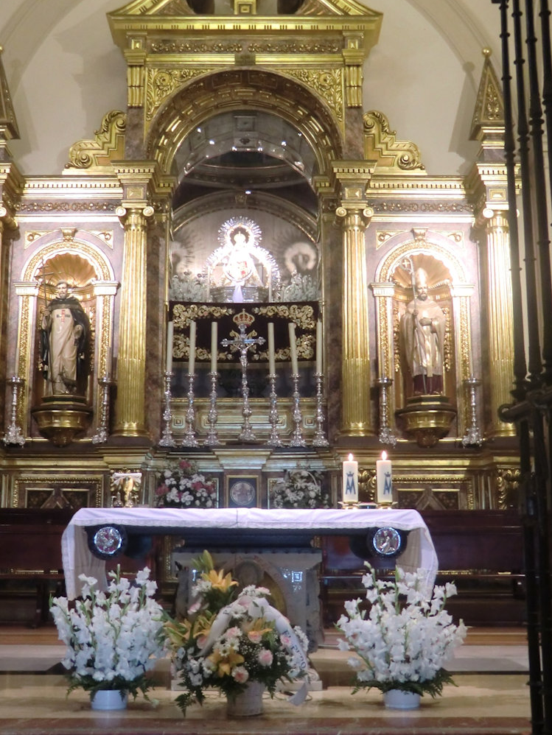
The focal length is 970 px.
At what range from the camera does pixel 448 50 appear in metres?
12.4

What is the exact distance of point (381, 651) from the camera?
5089 millimetres

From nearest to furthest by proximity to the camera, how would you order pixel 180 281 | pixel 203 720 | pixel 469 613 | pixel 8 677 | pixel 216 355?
pixel 203 720 < pixel 8 677 < pixel 469 613 < pixel 216 355 < pixel 180 281

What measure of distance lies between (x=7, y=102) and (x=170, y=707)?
8.28 m

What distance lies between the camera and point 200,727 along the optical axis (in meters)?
4.59

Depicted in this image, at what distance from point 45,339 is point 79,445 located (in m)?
1.27

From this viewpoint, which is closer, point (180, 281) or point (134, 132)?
point (134, 132)

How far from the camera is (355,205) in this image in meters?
11.2

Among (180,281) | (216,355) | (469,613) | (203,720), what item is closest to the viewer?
(203,720)

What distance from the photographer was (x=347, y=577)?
9.15 meters

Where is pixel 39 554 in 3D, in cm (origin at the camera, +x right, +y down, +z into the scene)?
(-224, 177, 921)

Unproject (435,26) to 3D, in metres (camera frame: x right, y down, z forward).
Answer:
(2.05, -4.39, 12.46)

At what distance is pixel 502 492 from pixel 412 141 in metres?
4.46

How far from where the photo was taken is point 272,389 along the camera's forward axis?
1083cm

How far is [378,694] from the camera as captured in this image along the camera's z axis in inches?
224

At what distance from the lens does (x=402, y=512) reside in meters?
6.51

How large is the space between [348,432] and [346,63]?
14.6 ft

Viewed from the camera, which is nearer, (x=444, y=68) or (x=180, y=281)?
(x=444, y=68)

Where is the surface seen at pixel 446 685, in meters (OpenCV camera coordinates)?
(1.03, 1.92, 5.92)

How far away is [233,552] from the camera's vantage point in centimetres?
675

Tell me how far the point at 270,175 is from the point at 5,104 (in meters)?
4.76

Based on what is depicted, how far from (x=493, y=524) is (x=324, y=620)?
6.14ft

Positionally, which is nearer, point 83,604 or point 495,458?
point 83,604
